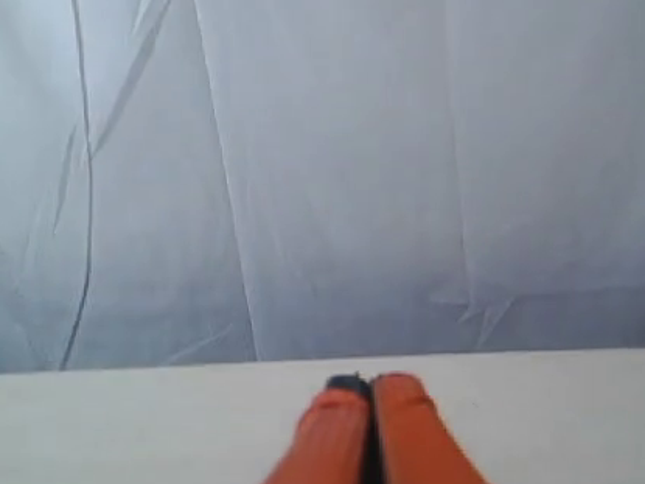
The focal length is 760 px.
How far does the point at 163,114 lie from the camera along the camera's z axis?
78.6 cm

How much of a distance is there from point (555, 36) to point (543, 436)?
0.36m

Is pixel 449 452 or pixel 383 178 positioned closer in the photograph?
pixel 449 452

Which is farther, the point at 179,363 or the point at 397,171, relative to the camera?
the point at 179,363

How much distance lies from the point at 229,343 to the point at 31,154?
0.29 m

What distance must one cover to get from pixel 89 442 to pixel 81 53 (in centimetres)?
37.9

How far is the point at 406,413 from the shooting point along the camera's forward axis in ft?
0.33

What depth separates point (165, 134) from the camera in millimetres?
792

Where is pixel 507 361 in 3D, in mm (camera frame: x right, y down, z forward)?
(165, 107, 678)

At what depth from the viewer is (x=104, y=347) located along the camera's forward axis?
2.944 feet

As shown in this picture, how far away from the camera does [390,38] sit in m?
0.71

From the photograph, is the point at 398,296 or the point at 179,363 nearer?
the point at 398,296

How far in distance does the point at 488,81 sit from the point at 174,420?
1.353 feet

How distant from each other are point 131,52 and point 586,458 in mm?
557

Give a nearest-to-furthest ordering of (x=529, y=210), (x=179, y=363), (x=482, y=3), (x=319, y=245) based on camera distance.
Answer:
(x=482, y=3) → (x=529, y=210) → (x=319, y=245) → (x=179, y=363)

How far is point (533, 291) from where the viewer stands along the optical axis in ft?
2.52

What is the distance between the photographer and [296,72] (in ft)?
2.44

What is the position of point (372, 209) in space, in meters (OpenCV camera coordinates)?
(0.050, -0.033, 0.772)

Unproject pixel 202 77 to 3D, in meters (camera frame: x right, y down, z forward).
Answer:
(-0.117, -0.163, 0.764)

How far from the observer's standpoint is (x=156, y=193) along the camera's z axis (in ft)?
2.68

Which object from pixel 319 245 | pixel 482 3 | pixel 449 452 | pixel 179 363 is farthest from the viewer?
pixel 179 363

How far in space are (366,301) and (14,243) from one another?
0.39m

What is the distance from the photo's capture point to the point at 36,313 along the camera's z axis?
0.90 meters
